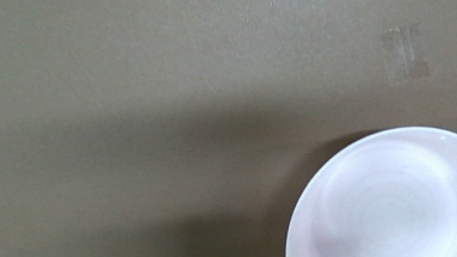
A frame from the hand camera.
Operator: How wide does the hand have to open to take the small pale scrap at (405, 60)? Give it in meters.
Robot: 0.021
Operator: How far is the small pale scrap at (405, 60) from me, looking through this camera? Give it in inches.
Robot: 10.0
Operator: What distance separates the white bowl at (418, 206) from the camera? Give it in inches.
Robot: 10.3
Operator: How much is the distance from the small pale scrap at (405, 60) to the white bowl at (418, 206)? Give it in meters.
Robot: 0.083
